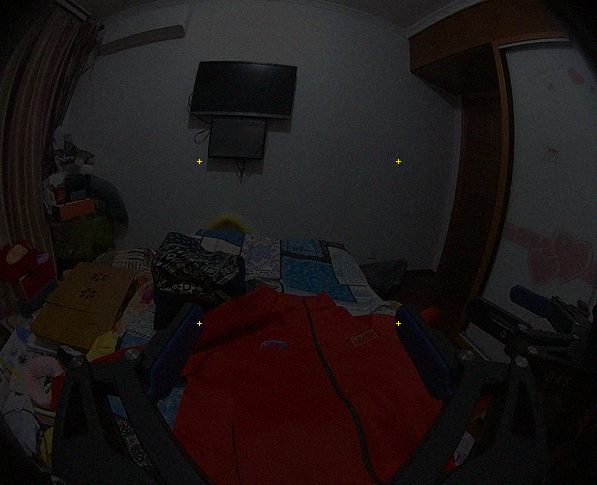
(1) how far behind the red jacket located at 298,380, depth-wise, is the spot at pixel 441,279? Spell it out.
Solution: one hundred seventy-one centimetres
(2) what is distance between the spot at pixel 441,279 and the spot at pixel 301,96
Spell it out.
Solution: two hundred eighteen centimetres
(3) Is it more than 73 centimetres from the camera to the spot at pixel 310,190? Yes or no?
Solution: yes
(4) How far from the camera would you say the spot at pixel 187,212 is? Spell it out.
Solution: one hundred fifty-five centimetres
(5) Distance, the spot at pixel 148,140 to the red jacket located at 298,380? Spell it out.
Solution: one hundred seventy-six centimetres
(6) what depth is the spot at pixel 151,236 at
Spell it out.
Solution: one hundred fifty-three centimetres
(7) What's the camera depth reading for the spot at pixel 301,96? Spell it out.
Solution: one hundred forty-six centimetres
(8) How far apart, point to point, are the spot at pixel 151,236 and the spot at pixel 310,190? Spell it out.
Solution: one hundred thirty-one centimetres
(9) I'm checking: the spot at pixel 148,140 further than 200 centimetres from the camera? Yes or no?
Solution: no
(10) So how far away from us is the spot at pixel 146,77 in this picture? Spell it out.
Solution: one hundred eleven centimetres
